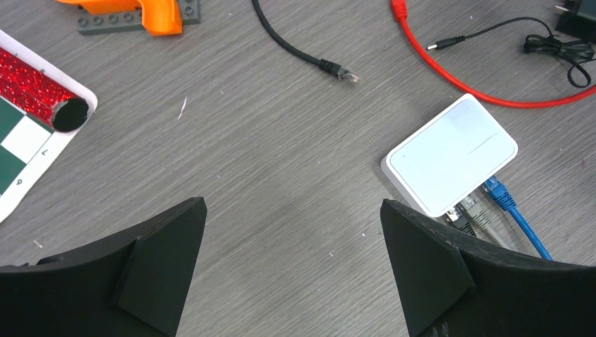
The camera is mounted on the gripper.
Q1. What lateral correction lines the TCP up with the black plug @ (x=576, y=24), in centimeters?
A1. 27.4 cm to the right

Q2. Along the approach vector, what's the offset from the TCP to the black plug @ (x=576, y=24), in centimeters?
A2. approximately 21.2 cm

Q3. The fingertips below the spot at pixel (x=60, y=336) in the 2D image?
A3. no

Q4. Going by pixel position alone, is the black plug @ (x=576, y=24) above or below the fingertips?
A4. above

